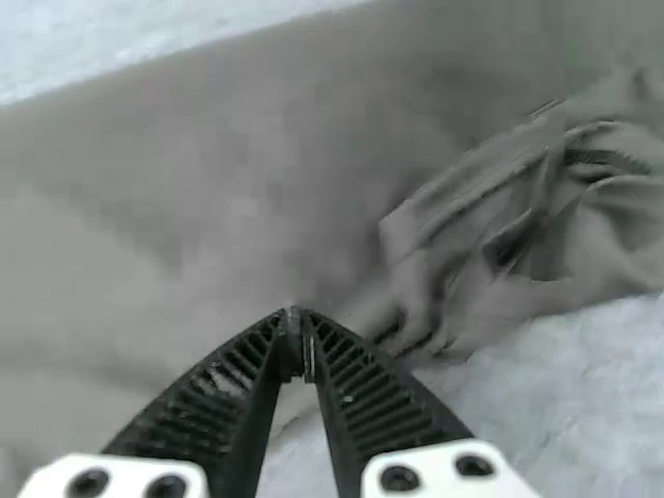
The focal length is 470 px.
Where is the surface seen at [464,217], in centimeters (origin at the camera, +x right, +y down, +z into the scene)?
(5.9, -1.1, 19.4)

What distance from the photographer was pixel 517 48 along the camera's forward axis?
201mm

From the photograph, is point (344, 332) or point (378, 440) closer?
point (378, 440)

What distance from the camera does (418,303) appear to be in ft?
0.61

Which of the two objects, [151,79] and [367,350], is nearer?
[367,350]

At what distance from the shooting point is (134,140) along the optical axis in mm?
186

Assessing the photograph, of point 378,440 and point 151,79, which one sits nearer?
point 378,440

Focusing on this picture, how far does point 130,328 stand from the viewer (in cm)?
18.6

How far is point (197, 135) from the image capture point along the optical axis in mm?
188

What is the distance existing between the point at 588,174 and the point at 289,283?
0.13 metres

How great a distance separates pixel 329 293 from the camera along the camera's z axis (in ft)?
0.63

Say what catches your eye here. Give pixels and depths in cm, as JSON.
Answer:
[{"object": "smooth olive cloth", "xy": [208, 156], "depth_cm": 18.8}]

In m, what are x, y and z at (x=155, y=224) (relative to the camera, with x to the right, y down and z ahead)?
(-0.065, -0.007, 0.186)

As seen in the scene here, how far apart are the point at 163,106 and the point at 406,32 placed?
10.2 centimetres

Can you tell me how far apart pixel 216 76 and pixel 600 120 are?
0.535 feet

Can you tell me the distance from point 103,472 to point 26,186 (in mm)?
148

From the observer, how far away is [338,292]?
194 mm

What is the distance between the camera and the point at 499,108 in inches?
8.03
